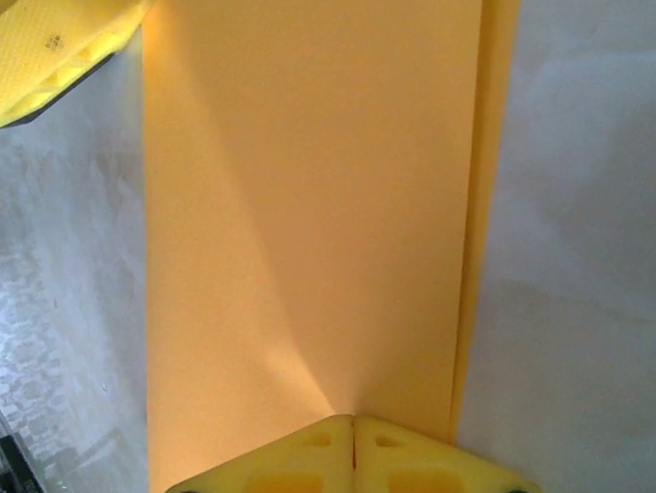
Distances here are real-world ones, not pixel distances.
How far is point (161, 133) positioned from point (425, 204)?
0.083m

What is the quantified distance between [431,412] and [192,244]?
0.077m

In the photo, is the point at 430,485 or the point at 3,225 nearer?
the point at 430,485

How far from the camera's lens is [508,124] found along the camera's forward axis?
0.061 meters

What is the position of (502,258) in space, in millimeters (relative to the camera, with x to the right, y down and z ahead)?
(24, 2, 65)

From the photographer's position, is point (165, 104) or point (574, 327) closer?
point (574, 327)

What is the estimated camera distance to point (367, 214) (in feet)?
0.267

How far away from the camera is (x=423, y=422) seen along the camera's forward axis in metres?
0.081

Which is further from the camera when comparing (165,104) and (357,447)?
(165,104)

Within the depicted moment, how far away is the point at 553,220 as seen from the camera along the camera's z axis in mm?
59

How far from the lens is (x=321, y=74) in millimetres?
83

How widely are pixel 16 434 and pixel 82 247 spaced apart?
34.0 cm

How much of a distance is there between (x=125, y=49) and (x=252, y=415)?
0.103 meters

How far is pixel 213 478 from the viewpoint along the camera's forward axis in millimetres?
67

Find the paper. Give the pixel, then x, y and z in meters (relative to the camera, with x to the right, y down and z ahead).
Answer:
(302,206), at (-0.005, -0.008, 0.093)

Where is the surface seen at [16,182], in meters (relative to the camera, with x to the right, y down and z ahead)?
(-0.156, -0.032, 0.247)

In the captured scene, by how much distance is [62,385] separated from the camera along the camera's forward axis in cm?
26.7

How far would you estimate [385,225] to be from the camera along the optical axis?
79 millimetres
